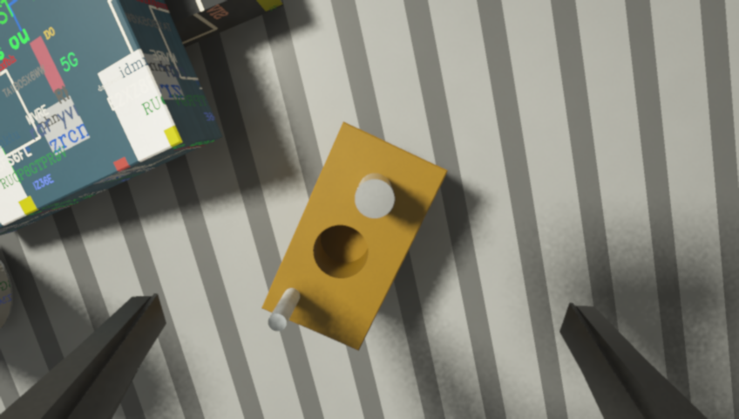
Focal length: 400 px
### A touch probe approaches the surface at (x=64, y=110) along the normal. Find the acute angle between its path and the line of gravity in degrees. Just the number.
15

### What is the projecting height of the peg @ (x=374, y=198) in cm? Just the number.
2.1

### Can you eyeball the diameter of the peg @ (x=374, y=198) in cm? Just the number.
1.1

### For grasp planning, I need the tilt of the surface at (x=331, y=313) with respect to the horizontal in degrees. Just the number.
0

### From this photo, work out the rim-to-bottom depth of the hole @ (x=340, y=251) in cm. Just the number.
1.8

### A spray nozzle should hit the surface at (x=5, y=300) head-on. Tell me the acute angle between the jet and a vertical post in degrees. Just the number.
90

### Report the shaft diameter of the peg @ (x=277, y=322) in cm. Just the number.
0.5

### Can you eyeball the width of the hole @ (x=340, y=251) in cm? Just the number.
1.8

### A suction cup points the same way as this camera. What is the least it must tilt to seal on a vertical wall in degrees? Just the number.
80

